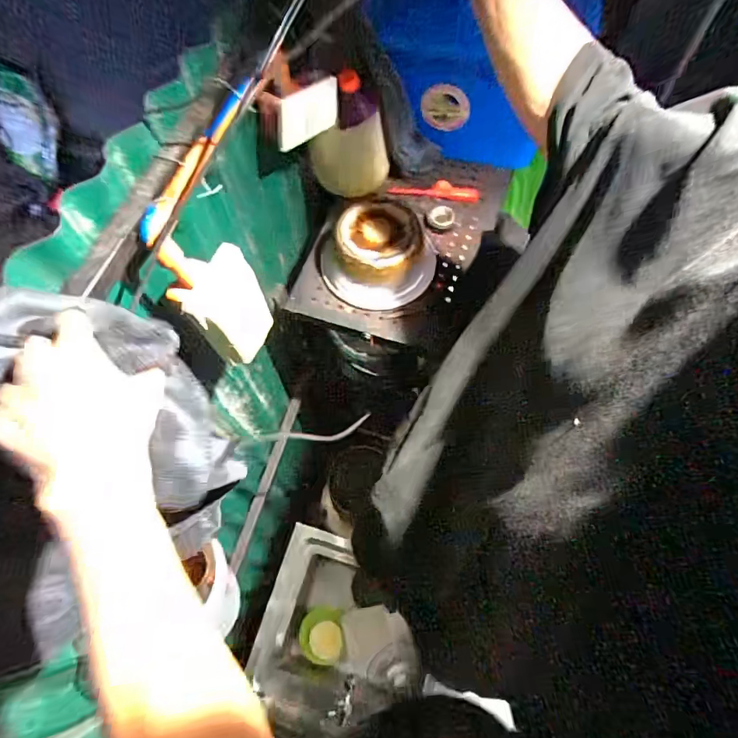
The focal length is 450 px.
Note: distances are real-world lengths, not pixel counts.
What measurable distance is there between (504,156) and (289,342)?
0.58m

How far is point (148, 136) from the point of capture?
461mm

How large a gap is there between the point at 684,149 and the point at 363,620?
145.6cm

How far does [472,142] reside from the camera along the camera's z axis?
86.1 centimetres

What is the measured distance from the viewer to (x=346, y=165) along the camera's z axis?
81.2 cm

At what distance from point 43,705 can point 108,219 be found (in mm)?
583

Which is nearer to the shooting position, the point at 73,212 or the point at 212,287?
the point at 73,212

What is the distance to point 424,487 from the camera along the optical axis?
0.49 m

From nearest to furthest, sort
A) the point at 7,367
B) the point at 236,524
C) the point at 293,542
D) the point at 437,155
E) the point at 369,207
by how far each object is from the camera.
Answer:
1. the point at 7,367
2. the point at 369,207
3. the point at 437,155
4. the point at 236,524
5. the point at 293,542

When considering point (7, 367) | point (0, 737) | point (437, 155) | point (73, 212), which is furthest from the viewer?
point (437, 155)

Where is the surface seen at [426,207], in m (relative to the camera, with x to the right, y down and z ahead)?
(0.111, -0.312, 0.864)

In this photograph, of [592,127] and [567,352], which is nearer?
[567,352]

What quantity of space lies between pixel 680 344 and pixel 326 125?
65.4 cm

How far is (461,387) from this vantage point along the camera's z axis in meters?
0.49

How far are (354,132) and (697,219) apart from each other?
24.34 inches

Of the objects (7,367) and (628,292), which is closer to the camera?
(628,292)

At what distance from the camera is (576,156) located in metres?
0.39

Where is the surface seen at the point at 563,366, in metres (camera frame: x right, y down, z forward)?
(0.141, -0.002, 0.324)

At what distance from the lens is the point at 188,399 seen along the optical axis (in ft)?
1.30

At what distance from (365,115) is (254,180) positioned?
214 mm

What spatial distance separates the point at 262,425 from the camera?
1.04 metres

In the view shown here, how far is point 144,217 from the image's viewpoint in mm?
432

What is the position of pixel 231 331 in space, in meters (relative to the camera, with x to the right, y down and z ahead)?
(-0.170, -0.047, 0.553)
